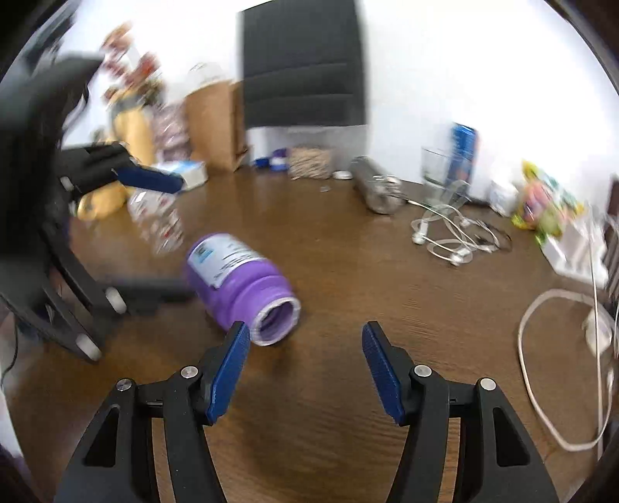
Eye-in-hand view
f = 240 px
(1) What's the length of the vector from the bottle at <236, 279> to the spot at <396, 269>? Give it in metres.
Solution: The direct distance between the bottle at <236, 279> and the spot at <396, 269> works out to 0.177 metres.
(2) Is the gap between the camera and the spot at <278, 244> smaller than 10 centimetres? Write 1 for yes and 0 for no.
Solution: 0
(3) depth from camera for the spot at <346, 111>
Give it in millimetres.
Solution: In camera coordinates, the spot at <346, 111> has a depth of 353 millimetres.
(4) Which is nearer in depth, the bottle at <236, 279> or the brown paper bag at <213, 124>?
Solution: When the bottle at <236, 279> and the brown paper bag at <213, 124> are compared by distance to the camera, the closer is the bottle.
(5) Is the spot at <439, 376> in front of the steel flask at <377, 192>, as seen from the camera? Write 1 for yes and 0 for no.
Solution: 1
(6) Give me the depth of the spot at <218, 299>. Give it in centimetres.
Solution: The distance between the lens and the spot at <218, 299> is 15.3 centimetres.
